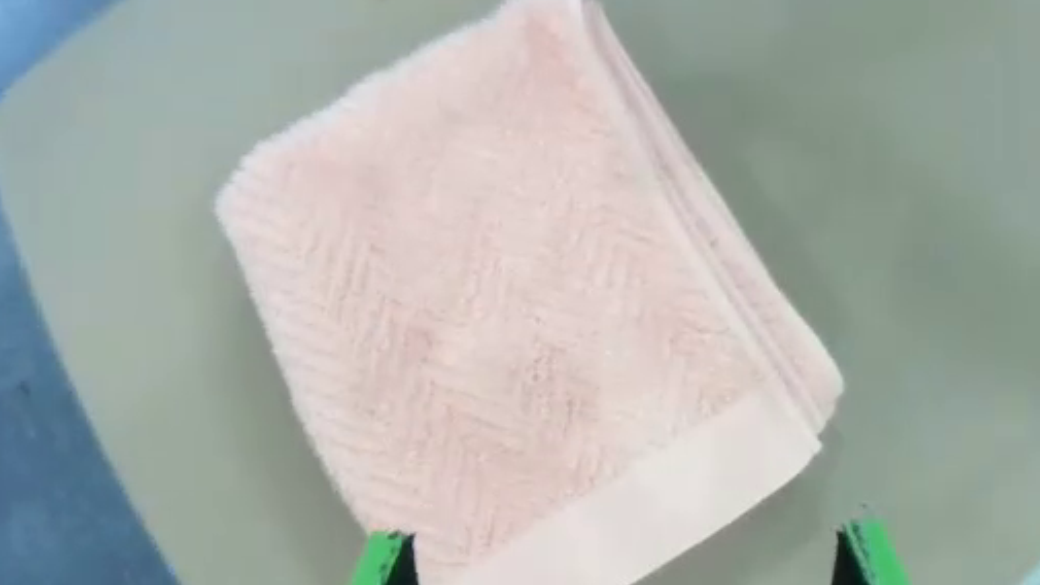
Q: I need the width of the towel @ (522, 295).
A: about 20.8cm
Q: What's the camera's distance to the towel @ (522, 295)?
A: about 31.0cm
